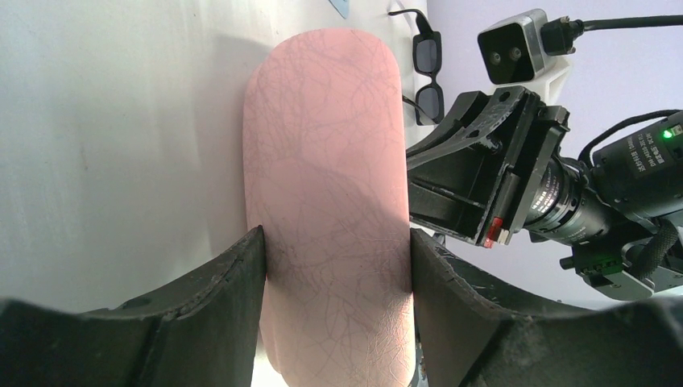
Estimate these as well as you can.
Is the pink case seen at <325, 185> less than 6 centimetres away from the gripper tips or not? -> yep
